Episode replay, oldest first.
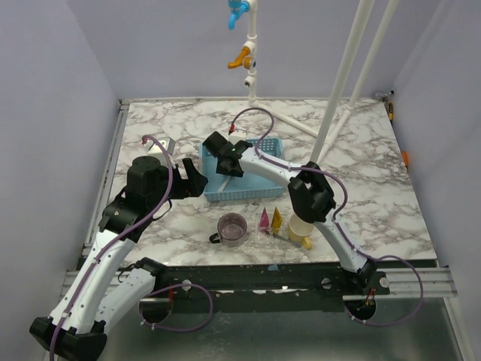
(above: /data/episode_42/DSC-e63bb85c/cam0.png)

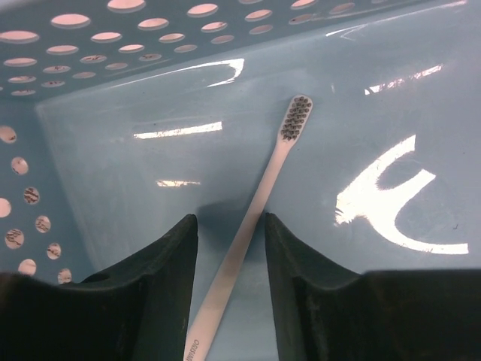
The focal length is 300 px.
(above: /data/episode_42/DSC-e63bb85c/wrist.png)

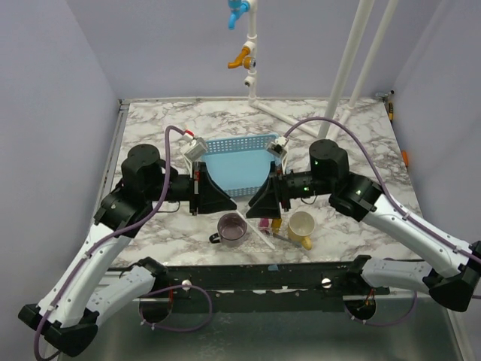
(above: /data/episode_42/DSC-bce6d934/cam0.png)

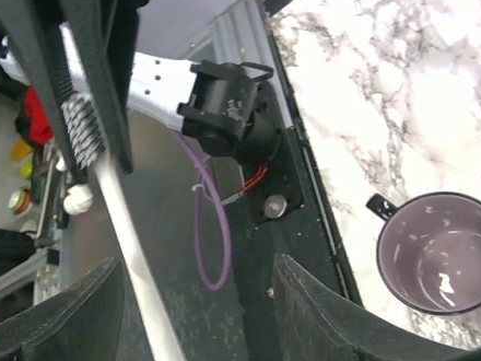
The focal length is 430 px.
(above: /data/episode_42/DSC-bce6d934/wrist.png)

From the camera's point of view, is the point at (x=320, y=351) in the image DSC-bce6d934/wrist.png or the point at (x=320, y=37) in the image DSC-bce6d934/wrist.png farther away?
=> point at (x=320, y=37) in the image DSC-bce6d934/wrist.png
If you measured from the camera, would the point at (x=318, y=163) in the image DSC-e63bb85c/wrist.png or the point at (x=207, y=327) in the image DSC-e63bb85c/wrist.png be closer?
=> point at (x=318, y=163) in the image DSC-e63bb85c/wrist.png
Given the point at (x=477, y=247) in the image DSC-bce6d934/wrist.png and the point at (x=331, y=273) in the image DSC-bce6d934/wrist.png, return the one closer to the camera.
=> point at (x=477, y=247) in the image DSC-bce6d934/wrist.png
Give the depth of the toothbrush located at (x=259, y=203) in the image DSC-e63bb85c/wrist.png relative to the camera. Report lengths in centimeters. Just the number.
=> 15.0
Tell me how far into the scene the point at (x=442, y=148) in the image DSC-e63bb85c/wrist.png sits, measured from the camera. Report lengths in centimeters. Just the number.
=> 13.5
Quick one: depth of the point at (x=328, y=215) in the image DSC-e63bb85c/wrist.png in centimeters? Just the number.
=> 14.9
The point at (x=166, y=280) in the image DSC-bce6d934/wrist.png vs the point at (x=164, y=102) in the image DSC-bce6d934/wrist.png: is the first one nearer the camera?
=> no
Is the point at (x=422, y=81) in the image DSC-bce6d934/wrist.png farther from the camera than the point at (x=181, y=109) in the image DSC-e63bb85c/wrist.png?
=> yes
